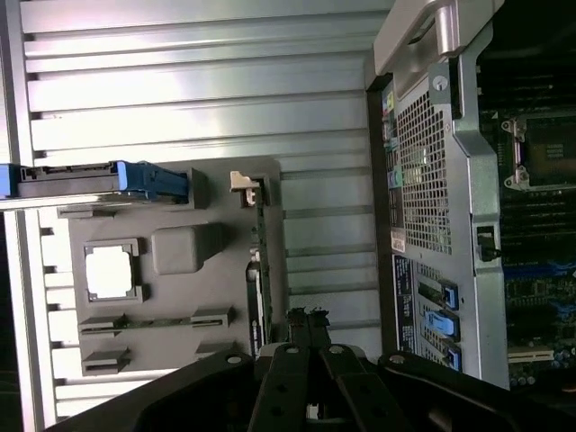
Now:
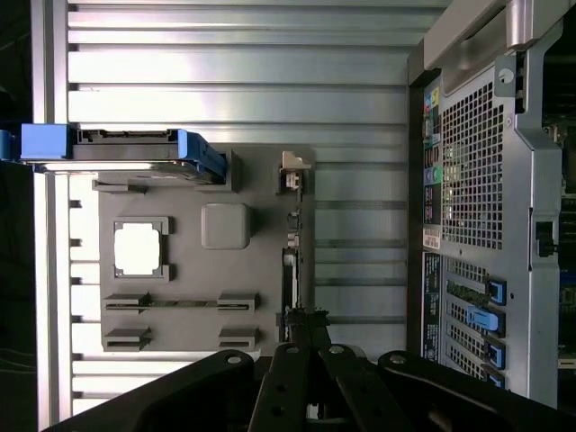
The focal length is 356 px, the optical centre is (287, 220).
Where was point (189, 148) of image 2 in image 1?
[130, 180]
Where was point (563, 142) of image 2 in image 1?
[524, 136]
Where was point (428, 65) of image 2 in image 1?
[379, 70]
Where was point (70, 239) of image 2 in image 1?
[44, 267]
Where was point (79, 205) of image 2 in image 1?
[51, 232]
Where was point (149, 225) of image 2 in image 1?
[119, 248]
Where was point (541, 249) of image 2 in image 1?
[483, 254]
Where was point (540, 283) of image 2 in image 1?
[485, 287]
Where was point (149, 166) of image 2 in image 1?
[96, 198]
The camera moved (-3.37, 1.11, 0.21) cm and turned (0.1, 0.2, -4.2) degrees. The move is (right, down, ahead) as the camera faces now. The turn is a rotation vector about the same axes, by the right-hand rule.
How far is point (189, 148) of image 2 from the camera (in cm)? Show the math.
Same point in image 1: (130, 180)
Lens distortion: small
Without the rotation = (130, 180) rotated by (-0.1, -0.2, 4.2) degrees = (132, 169)
Disparity in x = 132 - 189 = -57 px
Pixels from centre = 132 - 287 = -155 px
Depth = (focal length × move right - pixels from centre × move ahead) / disparity = (356 × (-3.37) - (-155) × 0.21) / (-57) = (-1199.72 - (-32.55)) / (-57) = -1167.17 / (-57) = 20.5 cm
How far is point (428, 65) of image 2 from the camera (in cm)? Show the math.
Same point in image 1: (379, 70)
Lens distortion: small
Without the rotation = (379, 70) rotated by (-0.1, -0.2, 4.2) degrees = (388, 78)
Disparity in x = 388 - 428 = -40 px
Pixels from centre = 388 - 287 = 101 px
Depth = (focal length × move right - pixels from centre × move ahead) / disparity = (356 × (-3.37) - 101 × 0.21) / (-40) = (-1199.72 - 21.21) / (-40) = -1220.93 / (-40) = 30.5 cm
